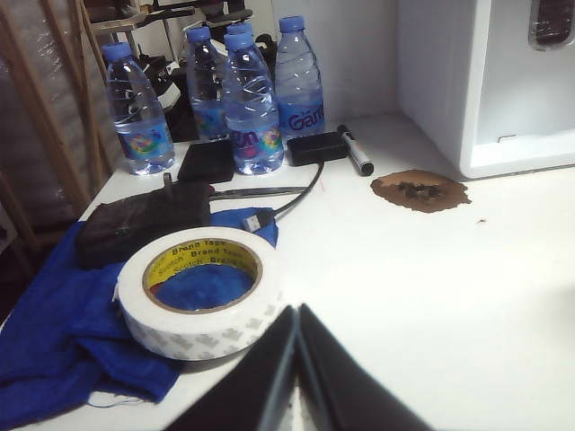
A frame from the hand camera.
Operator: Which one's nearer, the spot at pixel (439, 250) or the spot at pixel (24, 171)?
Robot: The spot at pixel (439, 250)
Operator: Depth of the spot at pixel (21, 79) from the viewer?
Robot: 142.9 centimetres
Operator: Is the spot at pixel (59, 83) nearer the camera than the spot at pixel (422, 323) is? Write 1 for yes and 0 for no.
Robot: 0
